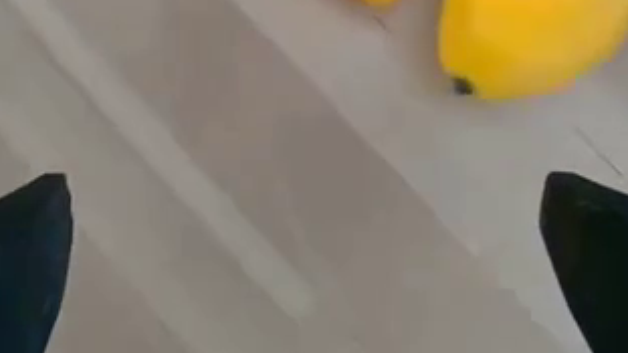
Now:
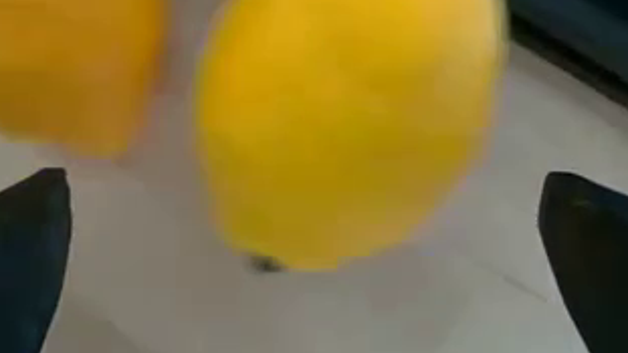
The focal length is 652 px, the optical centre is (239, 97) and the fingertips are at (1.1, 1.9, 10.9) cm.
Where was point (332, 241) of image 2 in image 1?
[509, 82]
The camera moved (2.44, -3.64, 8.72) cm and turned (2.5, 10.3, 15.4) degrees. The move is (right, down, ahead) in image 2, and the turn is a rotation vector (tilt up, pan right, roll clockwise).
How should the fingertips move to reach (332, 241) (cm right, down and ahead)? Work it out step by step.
In image 1: (509, 82)
Lens distortion: small
Corrected for the turn = (509, 82) rotated by (-2.5, -10.3, -15.4) degrees = (372, 58)
Disparity in y = 58 - 241 = -183 px
Pixels from centre = 58 - 97 = -39 px
Depth = (focal length × move down - pixels from centre × move ahead) / disparity = (652 × (-3.64) - (-39) × 8.72) / (-183) = (-2373.28 - (-340.08)) / (-183) = -2033.2 / (-183) = 11.1 cm
Right of the camera = (x - centre x) × depth / focal length = (332 - 239) × 11.1 / 652 = 1.6 cm
Down from the camera = (y - centre y) × depth / focal length = (241 - 97) × 11.1 / 652 = 2.5 cm
Offset = (right, down, depth) - fingertips = (1.6, 2.5, 11.1) - (1.1, 1.9, 10.9) = (0.5, 0.6, 0.2) cm
Would the fingertips close on that exact spot? yes
